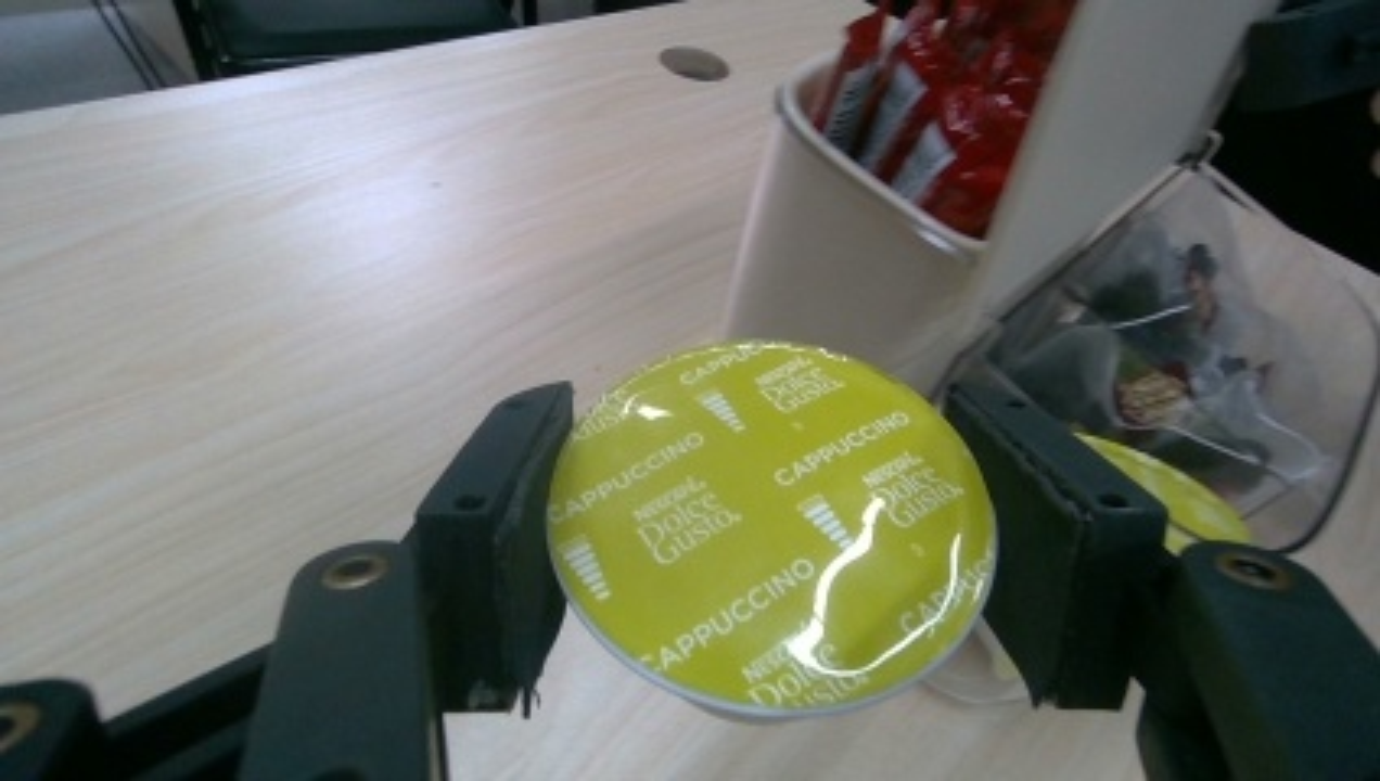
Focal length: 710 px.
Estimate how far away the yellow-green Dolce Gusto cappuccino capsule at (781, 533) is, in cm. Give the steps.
Physical size ≈ 5.2 cm
Edge pixels: (574, 430), (967, 626)
Size in pixels = √((967 − 574)² + (626 − 430)²) = 439 px
Depth = focal length × physical size / size in pixels = 710 × 5.2 / 439 = 8.4 cm
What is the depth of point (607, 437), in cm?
9.2
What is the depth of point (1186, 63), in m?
0.16
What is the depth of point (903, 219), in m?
0.15
